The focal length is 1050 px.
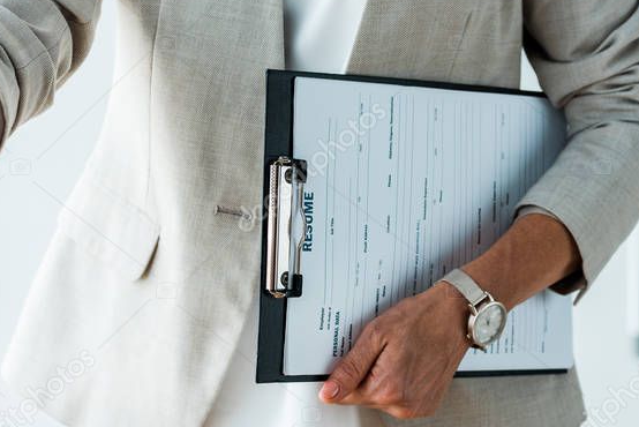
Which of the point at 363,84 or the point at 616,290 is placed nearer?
the point at 363,84

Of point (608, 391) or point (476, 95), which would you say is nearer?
point (476, 95)

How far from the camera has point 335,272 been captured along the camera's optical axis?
32.0 inches

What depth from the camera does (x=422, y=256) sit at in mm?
881

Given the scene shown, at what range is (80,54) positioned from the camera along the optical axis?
0.94 meters

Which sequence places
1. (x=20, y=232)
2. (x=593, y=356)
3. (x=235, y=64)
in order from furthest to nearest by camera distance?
(x=593, y=356)
(x=20, y=232)
(x=235, y=64)

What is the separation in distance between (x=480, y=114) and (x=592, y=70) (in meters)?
0.15

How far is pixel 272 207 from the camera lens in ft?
2.55

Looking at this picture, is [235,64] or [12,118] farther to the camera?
[235,64]

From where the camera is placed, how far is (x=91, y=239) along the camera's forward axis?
98cm

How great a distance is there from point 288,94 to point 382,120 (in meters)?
0.09

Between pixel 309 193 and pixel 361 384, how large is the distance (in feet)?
0.51

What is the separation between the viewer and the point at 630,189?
97cm

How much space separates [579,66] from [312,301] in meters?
0.38

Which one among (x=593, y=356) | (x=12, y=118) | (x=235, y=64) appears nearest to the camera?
(x=12, y=118)

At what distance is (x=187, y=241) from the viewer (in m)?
0.92

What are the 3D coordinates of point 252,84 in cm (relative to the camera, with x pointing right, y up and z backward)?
(-6, 11, -90)

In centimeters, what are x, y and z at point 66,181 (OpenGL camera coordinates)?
(-46, 6, -188)

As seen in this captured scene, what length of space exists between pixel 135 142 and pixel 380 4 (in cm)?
25

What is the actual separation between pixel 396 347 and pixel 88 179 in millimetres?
369

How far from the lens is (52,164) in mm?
1876

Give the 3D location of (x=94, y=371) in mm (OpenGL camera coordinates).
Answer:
(-212, -148, -973)

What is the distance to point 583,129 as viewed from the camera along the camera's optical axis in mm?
983
